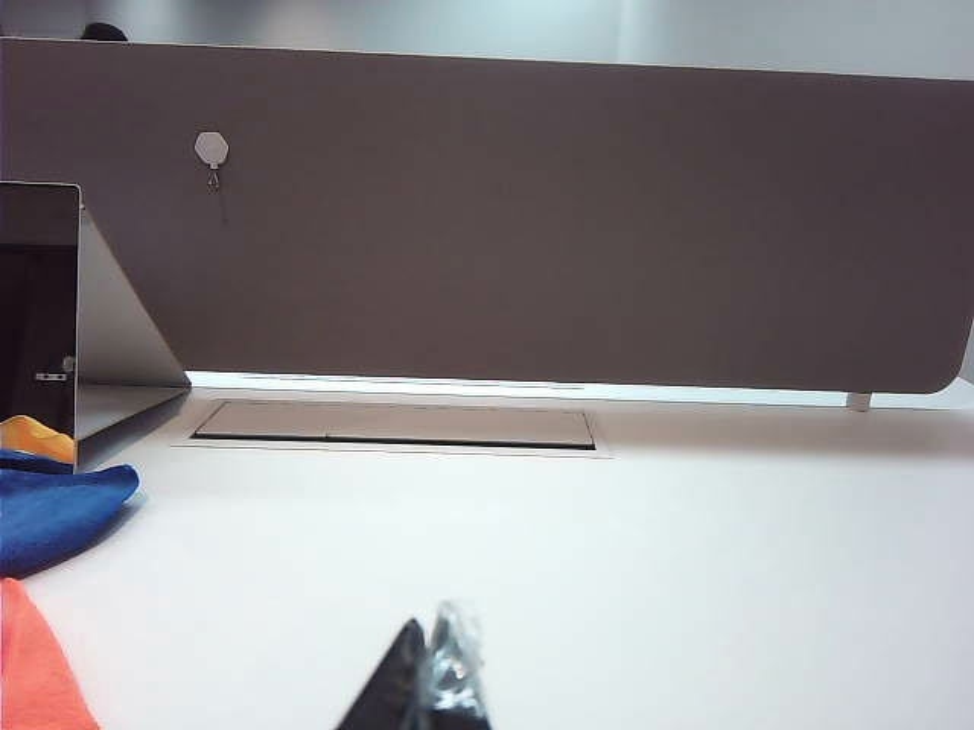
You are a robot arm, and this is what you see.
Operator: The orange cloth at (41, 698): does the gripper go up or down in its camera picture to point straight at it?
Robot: In image space, the end effector points at the orange cloth at (41, 698) after moving down.
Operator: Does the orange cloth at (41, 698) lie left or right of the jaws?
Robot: To reach the orange cloth at (41, 698), the hand has to go left.
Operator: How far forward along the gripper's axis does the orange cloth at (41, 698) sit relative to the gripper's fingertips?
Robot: Measured along the approach axis, the fingertips are short of the orange cloth at (41, 698) by 12.0 centimeters.
